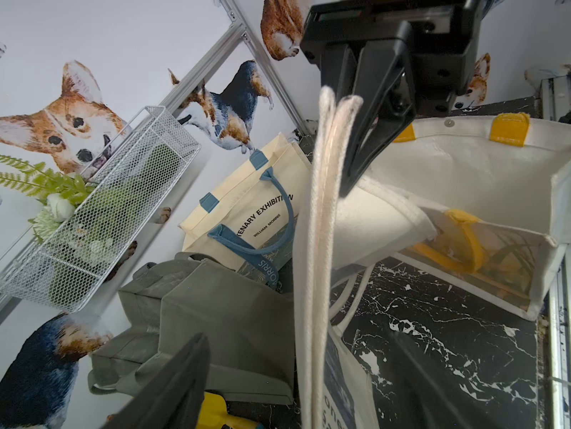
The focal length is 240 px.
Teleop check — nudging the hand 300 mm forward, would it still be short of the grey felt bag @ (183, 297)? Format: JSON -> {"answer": false}
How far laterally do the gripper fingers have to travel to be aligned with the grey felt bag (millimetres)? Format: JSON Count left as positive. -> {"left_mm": 182}
